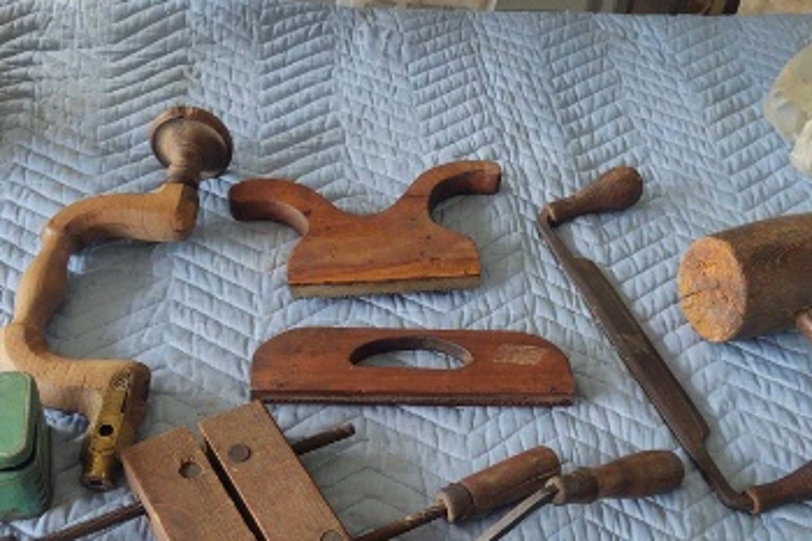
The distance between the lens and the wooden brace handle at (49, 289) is 1124 millimeters.
